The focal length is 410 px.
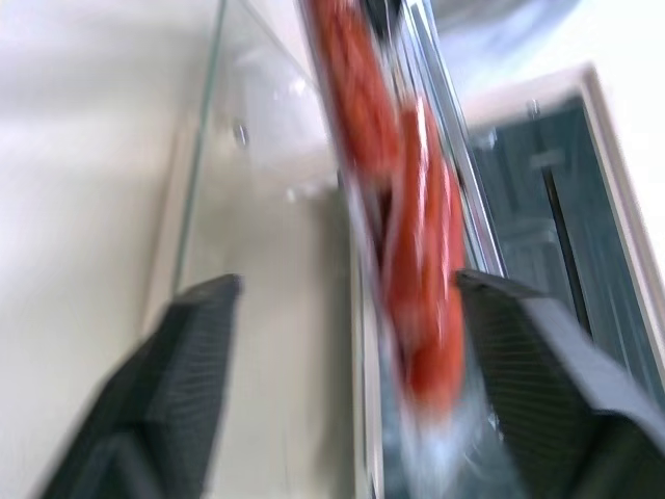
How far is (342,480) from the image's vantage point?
0.245 meters

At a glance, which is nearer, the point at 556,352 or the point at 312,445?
the point at 556,352

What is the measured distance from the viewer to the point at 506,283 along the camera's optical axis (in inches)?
3.75

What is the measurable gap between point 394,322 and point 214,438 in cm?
5.2

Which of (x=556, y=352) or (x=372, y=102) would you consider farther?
(x=372, y=102)

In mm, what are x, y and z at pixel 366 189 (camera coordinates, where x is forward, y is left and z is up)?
(111, -11, 16)

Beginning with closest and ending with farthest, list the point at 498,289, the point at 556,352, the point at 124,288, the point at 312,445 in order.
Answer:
1. the point at 556,352
2. the point at 498,289
3. the point at 124,288
4. the point at 312,445

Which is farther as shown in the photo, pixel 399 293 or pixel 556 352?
pixel 399 293

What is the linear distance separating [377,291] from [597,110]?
203mm

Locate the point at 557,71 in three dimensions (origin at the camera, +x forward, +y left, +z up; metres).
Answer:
(0.236, -0.134, 0.103)

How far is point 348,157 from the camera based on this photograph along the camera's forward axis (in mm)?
113

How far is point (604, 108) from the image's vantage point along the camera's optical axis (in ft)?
0.739

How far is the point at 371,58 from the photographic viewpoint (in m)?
0.114

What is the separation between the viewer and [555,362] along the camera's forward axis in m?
0.063

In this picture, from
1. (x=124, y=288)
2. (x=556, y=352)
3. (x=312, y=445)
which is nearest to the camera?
(x=556, y=352)

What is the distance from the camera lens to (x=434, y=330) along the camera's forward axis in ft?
0.347

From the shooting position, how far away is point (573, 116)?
248 mm

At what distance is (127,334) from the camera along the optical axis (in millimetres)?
155

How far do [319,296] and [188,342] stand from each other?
21.8cm

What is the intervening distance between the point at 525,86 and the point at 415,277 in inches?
7.76

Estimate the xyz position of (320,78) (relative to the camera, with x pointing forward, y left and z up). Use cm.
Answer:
(11.6, 0.2, 4.8)

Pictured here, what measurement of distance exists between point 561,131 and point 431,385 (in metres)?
0.222
